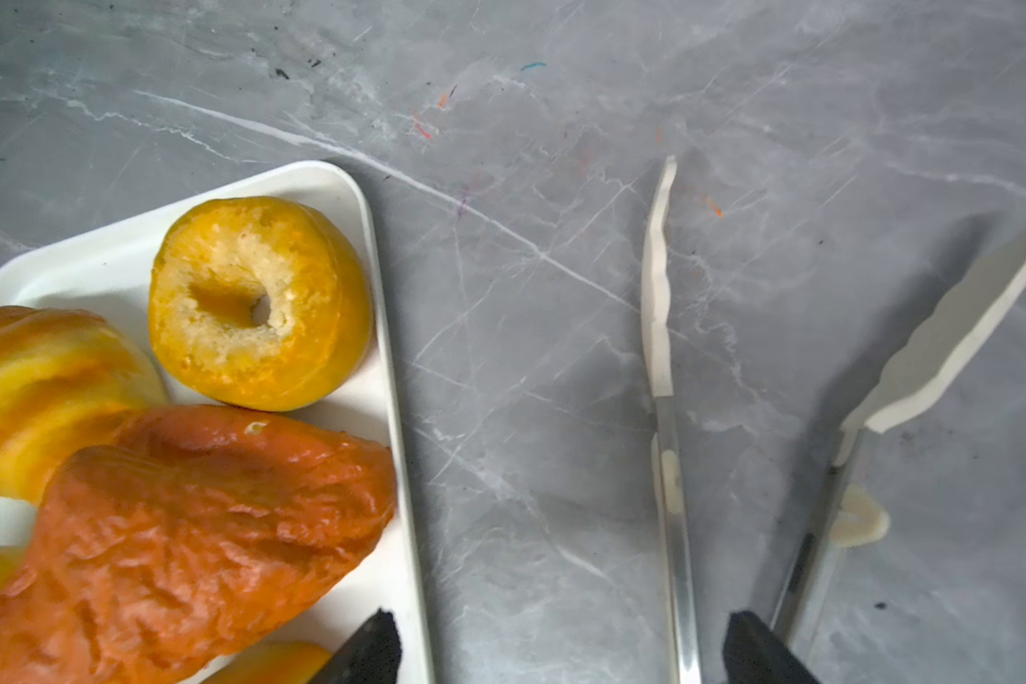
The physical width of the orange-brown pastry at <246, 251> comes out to 9.2 cm.
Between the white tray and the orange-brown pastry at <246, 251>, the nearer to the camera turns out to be the orange-brown pastry.
